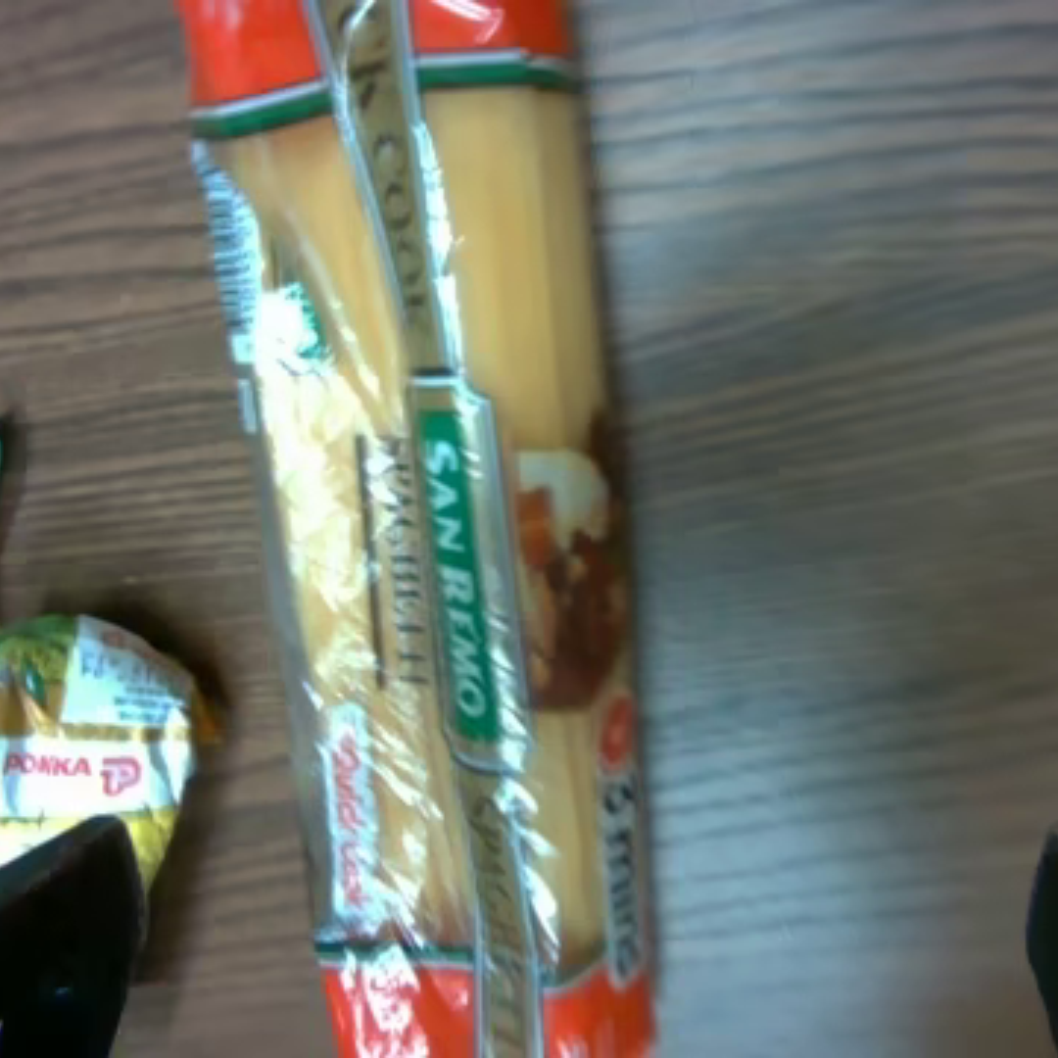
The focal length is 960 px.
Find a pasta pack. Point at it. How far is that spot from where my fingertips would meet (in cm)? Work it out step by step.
Where the fingertips would meet: pixel (579, 874), depth ≈ 9.5 cm
Pasta pack: pixel (386, 113), depth ≈ 16.6 cm
Forward = object depth − fingertip depth = 16.6 − 9.5 = 7.1 cm
Right of the fingertips ≈ -3.4 cm
Down from the fingertips ≈ -10.7 cm
Distance = √(forward² + right² + down²) = √(7.1² + (-3.4)² + (-10.7)²) = 13.3 cm
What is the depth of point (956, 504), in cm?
21.2
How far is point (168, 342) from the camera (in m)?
0.228
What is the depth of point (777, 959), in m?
0.252
